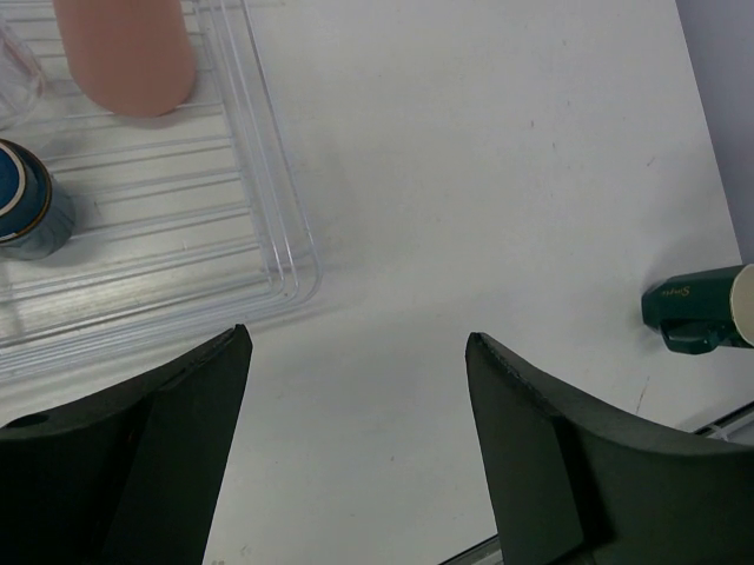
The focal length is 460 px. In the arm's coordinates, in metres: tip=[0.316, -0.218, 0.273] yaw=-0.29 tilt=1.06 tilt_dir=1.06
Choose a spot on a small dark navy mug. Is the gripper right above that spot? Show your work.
Small dark navy mug: at (24, 218)
Going straight down, the gripper lands at: (258, 343)
Offset right in the image: about -0.147 m
Offset up in the image: about 0.069 m
Image right, in the arm's axes = (cos(yaw), sin(yaw)) = (cos(-0.29), sin(-0.29)) = (0.958, -0.286)
Image up, in the arm's axes = (-sin(yaw), cos(yaw)) = (0.286, 0.958)
Move = offset right * image right + offset up * image up = -0.147 * (0.958, -0.286) + 0.069 * (0.286, 0.958) = (-0.121, 0.108) m
Target = tip + move = (0.316, -0.218) + (-0.121, 0.108) = (0.195, -0.110) m
Length of the move = sqrt((-0.121)^2 + 0.108^2) = 0.162 m
Lined up (within 0.02 m)? 0.162 >= 0.02, so no
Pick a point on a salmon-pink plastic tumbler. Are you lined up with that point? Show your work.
Salmon-pink plastic tumbler: at (124, 53)
Going straight down, the gripper lands at: (258, 343)
Offset right in the image: about -0.103 m
Offset up in the image: about 0.178 m
Image right, in the arm's axes = (cos(yaw), sin(yaw)) = (cos(-0.29), sin(-0.29)) = (0.958, -0.286)
Image up, in the arm's axes = (-sin(yaw), cos(yaw)) = (0.286, 0.958)
Move = offset right * image right + offset up * image up = -0.103 * (0.958, -0.286) + 0.178 * (0.286, 0.958) = (-0.048, 0.200) m
Target = tip + move = (0.316, -0.218) + (-0.048, 0.200) = (0.268, -0.018) m
Length of the move = sqrt((-0.048)^2 + 0.200^2) = 0.206 m
Lined up (within 0.02 m)? 0.206 >= 0.02, so no
